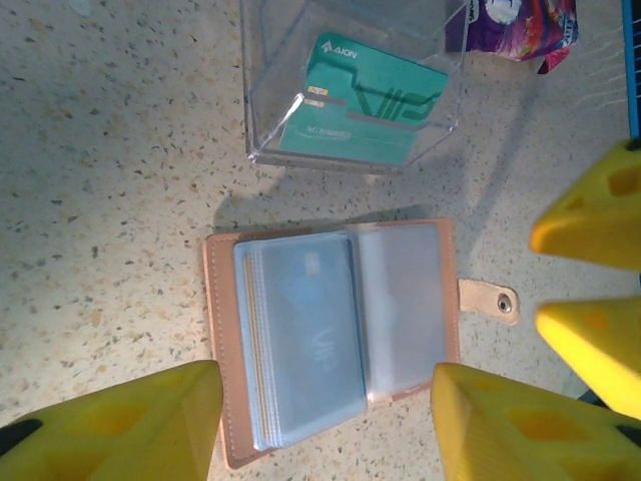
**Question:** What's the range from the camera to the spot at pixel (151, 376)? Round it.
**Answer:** 8cm

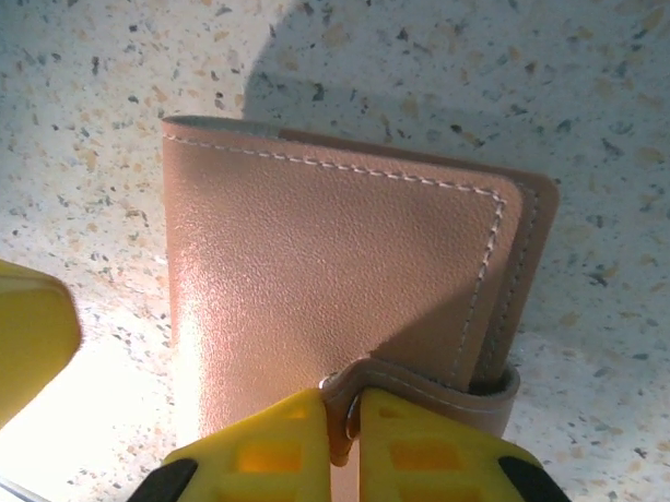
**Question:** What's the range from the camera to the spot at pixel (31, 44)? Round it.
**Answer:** 11cm

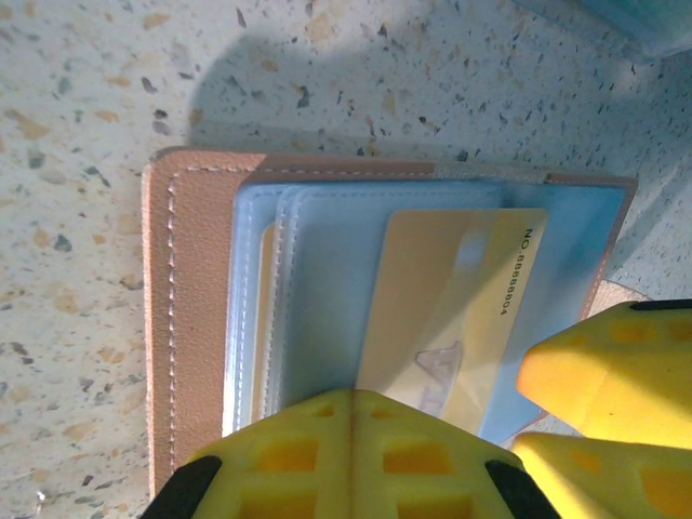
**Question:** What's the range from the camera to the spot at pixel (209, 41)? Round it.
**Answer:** 6cm

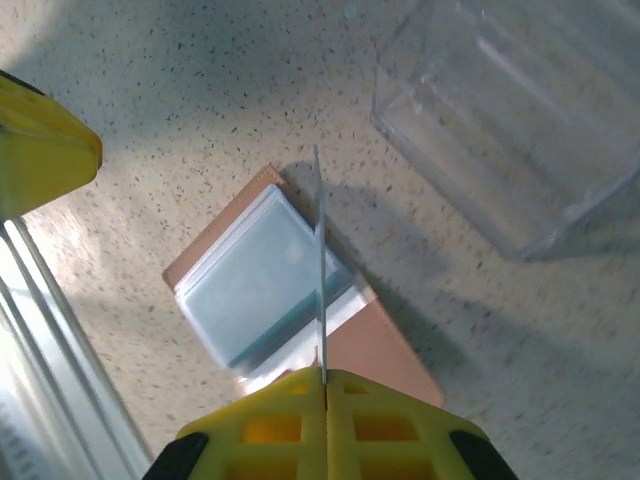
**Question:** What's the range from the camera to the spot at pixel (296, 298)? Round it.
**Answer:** 21cm

